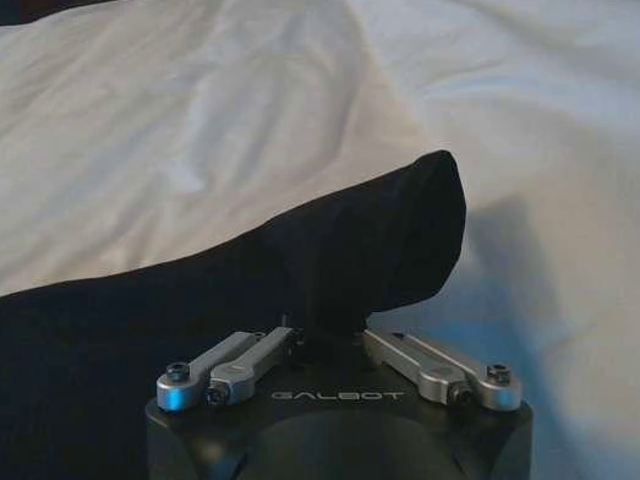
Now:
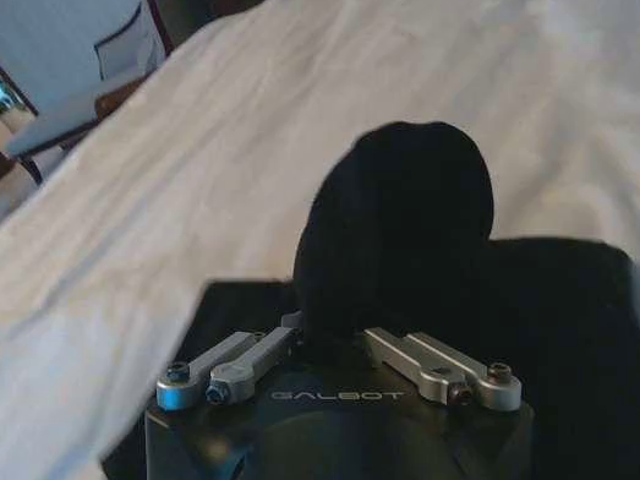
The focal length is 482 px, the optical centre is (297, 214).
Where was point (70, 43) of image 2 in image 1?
out of view
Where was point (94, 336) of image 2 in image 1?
out of view
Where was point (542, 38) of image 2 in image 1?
[182, 115]
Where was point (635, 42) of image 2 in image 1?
[221, 132]
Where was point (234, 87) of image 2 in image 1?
out of view
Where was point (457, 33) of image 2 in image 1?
[136, 97]
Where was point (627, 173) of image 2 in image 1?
[150, 241]
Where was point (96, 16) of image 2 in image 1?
out of view
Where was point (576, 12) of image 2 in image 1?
[210, 98]
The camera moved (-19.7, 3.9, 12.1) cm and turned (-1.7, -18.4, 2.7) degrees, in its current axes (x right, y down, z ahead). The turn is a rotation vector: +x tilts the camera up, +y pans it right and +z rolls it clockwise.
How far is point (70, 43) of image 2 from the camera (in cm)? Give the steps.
Same point in image 1: out of view, so can't triangulate
Depth by eye ≈ 376.2 cm
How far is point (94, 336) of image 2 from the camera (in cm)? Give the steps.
Same point in image 1: out of view, so can't triangulate
Depth by eye ≈ 40.9 cm
